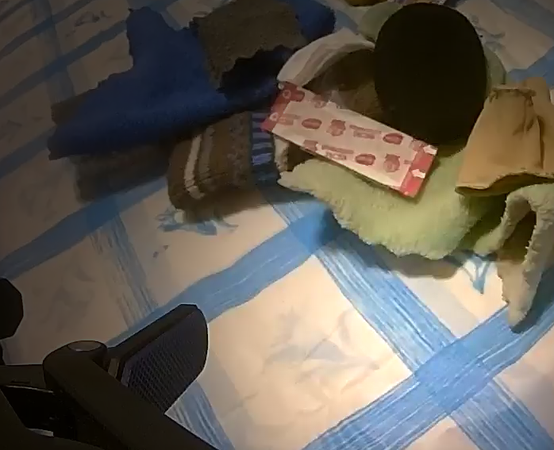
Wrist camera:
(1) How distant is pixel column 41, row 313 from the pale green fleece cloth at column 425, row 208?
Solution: 9.5 in
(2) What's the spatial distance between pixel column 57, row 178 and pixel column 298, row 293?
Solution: 9.1 in
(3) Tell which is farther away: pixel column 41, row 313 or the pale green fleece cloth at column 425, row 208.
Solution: pixel column 41, row 313
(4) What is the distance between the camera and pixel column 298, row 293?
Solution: 11.9 in
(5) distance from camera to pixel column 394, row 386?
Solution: 10.0 in
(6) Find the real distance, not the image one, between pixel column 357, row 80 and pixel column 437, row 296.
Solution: 5.2 in
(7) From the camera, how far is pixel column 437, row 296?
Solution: 10.8 in
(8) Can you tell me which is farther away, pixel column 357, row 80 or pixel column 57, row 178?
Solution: pixel column 57, row 178
